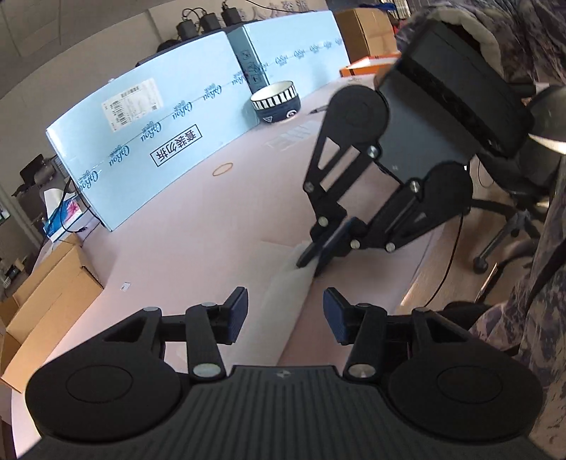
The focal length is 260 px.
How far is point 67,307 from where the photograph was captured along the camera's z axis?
0.925ft

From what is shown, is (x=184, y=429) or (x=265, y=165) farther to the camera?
(x=265, y=165)

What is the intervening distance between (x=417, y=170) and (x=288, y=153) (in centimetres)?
30.0

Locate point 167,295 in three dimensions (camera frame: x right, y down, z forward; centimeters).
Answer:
(-13.0, 7.3, 27.1)

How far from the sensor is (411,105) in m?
0.151

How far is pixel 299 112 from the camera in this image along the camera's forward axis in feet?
2.053

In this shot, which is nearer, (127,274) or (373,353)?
(373,353)

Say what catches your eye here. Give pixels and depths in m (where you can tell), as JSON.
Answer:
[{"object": "rubber band", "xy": [222, 169]}, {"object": "white shopping bag", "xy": [279, 301], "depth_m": 0.219}, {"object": "pink table", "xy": [198, 219], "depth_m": 0.377}, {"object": "striped bowl", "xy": [278, 103], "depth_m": 0.561}, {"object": "office chair", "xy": [513, 219]}, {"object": "light blue box", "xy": [156, 142], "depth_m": 0.516}]

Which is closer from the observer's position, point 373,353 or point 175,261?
point 373,353

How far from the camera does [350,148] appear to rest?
0.189 meters

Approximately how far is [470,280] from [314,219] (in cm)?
94.8

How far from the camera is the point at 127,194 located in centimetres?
50.5

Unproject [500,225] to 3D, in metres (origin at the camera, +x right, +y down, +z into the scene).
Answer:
(1.035, -0.022, 0.952)

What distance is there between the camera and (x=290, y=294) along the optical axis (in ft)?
0.722

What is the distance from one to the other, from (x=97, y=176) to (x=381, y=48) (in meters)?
1.357

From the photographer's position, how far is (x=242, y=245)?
11.56 inches

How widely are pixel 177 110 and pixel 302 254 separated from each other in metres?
0.484

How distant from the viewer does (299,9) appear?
4344mm
